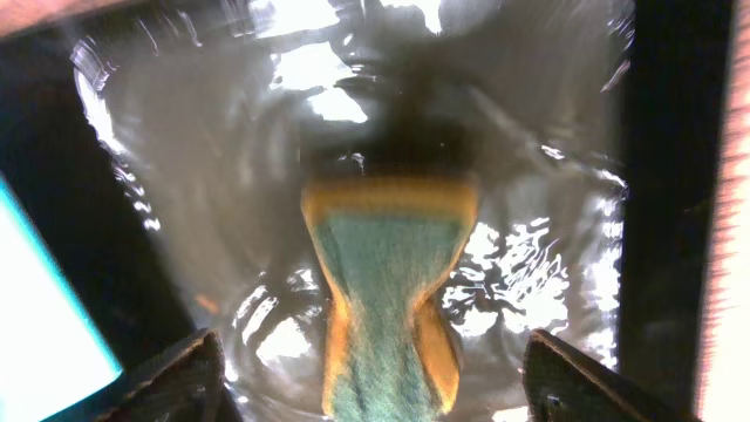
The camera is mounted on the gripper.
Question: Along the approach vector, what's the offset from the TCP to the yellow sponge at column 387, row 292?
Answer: 3.1 centimeters.

